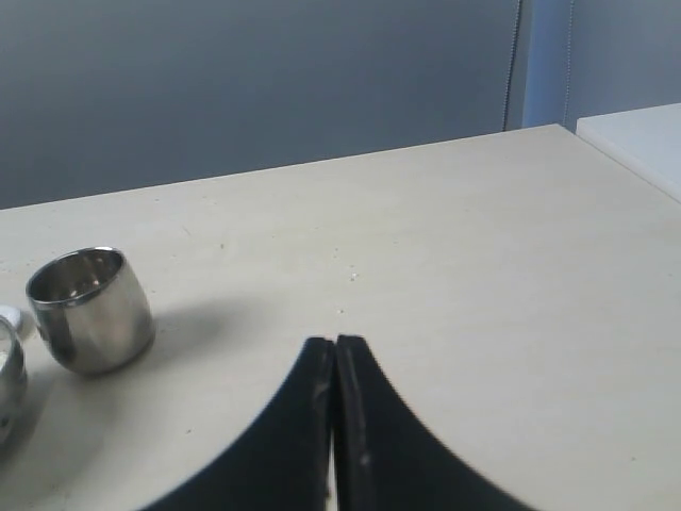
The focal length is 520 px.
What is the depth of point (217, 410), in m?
0.350
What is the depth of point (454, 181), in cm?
59.2
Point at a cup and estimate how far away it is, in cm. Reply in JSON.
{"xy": [86, 295], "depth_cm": 35.2}
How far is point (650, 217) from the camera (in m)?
0.481
